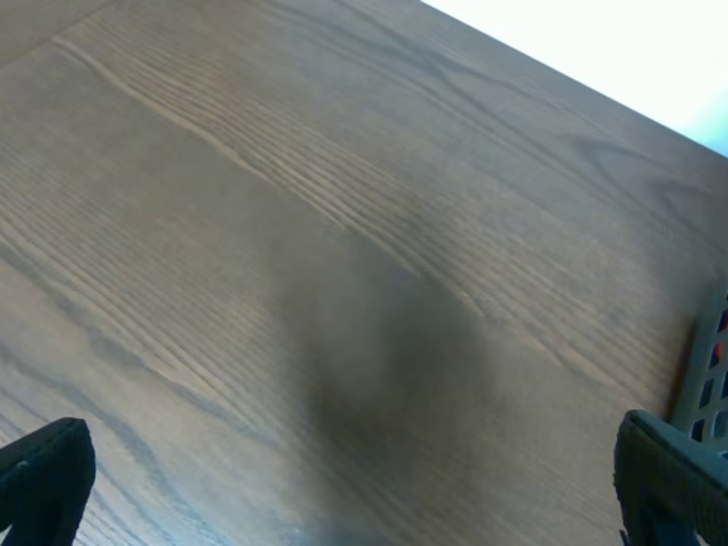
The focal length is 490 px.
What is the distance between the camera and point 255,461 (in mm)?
331

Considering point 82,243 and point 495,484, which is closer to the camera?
point 495,484

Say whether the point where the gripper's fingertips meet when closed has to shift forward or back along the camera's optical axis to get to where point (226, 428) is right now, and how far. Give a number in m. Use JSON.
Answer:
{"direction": "forward", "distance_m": 0.242}

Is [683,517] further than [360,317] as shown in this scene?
No

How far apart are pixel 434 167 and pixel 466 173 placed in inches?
1.26

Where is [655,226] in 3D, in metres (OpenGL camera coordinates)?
(0.285, 0.045, -0.503)

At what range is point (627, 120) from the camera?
0.573m

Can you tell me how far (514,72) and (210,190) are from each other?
380 millimetres

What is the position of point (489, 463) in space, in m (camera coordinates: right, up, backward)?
(0.089, -0.137, -0.362)

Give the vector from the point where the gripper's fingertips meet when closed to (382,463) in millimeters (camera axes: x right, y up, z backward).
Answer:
(21, -100, -252)

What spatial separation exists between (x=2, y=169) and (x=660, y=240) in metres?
0.608

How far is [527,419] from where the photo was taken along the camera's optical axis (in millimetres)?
383

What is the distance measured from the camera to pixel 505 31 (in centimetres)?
59.4

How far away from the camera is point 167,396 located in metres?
0.339

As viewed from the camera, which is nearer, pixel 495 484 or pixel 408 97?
pixel 495 484

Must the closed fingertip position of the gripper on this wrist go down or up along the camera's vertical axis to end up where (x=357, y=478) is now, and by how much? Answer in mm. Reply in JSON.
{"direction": "down", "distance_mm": 108}

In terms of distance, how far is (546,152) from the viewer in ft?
1.728

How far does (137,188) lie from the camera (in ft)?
1.360

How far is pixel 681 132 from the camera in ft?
1.899

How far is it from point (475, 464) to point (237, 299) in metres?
0.216

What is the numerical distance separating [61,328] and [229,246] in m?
0.141

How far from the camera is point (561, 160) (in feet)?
1.721

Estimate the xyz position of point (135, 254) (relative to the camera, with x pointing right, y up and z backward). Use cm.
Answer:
(-18.5, 1.5, -38.5)

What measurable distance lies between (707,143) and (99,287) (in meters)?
0.641

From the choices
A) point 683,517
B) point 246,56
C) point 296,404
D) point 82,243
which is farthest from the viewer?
point 246,56

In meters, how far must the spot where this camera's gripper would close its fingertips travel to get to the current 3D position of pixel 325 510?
0.262

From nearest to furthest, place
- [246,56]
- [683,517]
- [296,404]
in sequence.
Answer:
[683,517] < [296,404] < [246,56]
